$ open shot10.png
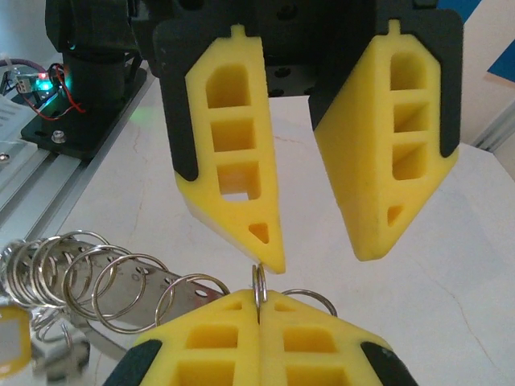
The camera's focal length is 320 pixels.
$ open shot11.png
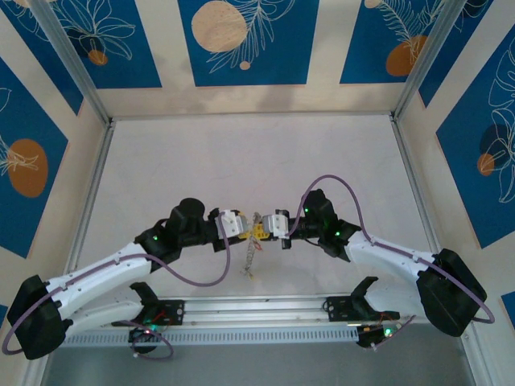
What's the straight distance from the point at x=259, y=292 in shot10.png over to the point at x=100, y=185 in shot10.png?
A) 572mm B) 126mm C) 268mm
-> C
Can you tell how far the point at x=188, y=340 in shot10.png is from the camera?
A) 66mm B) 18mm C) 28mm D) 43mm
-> A
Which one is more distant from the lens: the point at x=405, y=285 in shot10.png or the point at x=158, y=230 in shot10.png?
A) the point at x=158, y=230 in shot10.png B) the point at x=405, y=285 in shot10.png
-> B
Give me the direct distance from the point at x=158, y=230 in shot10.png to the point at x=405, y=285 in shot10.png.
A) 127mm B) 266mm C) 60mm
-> B
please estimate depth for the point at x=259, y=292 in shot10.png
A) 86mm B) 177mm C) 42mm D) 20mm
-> A
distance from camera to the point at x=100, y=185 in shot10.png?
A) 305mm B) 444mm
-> A
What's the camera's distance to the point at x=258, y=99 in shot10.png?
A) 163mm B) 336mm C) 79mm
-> C
